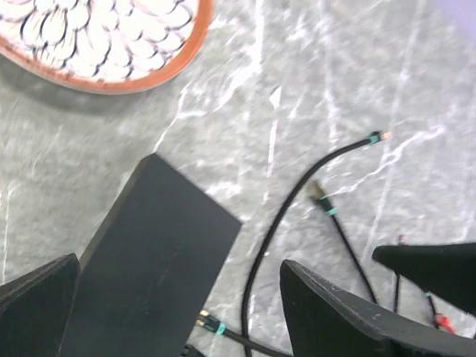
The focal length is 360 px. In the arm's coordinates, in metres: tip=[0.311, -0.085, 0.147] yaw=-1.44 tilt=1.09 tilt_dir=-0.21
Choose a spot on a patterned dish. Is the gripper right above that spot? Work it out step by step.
Patterned dish: pixel (98, 46)
Spot straight below the gripper: (95, 262)
Offset right in the picture ≈ -0.002 m
Offset up in the picture ≈ 0.161 m
Picture right, in the arm's axes = (cos(yaw), sin(yaw)) = (cos(-1.44), sin(-1.44)) = (0.130, -0.991)
Picture up, in the arm's axes = (-sin(yaw), cos(yaw)) = (0.991, 0.130)
Move = offset right × picture right + offset up × picture up = -0.002 × (0.130, -0.991) + 0.161 × (0.991, 0.130) = (0.159, 0.023) m
Target = tip + move = (0.311, -0.085) + (0.159, 0.023) = (0.470, -0.062) m
Distance to move = √(0.159² + 0.023²) = 0.161 m
Lined up (within 0.02 m)? 0.161 ≥ 0.02, so no
